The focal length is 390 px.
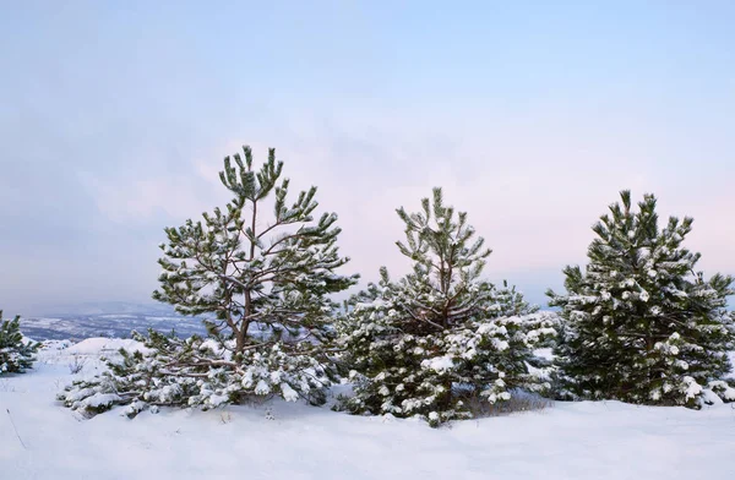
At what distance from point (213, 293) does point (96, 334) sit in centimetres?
2045

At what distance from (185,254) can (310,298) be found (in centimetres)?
256

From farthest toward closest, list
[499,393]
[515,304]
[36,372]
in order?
1. [36,372]
2. [515,304]
3. [499,393]

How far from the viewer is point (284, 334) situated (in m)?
9.16

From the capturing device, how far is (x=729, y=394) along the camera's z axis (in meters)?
7.45

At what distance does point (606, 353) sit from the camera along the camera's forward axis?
344 inches

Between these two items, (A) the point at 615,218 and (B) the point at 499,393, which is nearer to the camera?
(B) the point at 499,393

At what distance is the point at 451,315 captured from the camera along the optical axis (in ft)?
26.3

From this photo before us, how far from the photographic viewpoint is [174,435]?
18.8 feet

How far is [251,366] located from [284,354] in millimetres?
660

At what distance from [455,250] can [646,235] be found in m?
4.17

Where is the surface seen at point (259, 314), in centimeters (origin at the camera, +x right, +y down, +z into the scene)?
(-228, 156, 823)

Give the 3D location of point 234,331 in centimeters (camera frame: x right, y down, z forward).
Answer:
(-285, 196, 840)

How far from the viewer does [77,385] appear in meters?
7.23

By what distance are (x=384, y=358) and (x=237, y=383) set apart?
2.91m

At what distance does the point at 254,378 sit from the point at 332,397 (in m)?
3.29

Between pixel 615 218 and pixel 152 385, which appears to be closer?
pixel 152 385

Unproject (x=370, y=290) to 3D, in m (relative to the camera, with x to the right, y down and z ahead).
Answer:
(0.06, 1.07, 8.23)

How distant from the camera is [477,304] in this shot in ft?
25.9

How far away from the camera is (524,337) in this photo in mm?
6855

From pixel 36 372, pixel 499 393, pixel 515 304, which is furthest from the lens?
pixel 36 372

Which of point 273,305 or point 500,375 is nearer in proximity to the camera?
point 500,375

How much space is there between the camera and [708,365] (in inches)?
309
